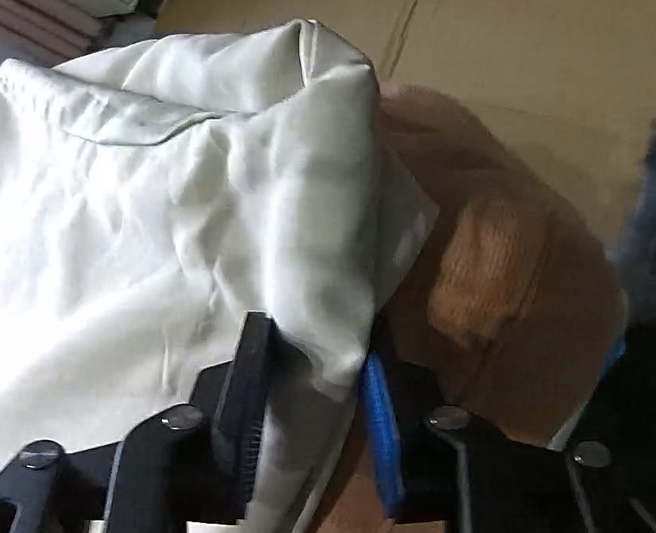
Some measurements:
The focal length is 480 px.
**Question:** By what amount is the point at (x=641, y=376) deeper than the point at (x=441, y=240)? Round it.
**Answer:** 10 inches more distance.

**Question:** Need the closer of the point at (x=444, y=222) and the point at (x=145, y=36) to the camera.
**Answer:** The point at (x=444, y=222) is the nearer one.

**Question:** Where along the depth axis is the point at (x=321, y=367), counting from the camera? Round it.
**Answer:** I'd estimate 4 inches.

**Question:** More than 74 inches between the camera and the point at (x=52, y=9)? Return a boolean.
**Answer:** false

**Question:** What's the z-distance of the point at (x=182, y=327) from the camera? Round it.
**Answer:** The depth is 6 inches.

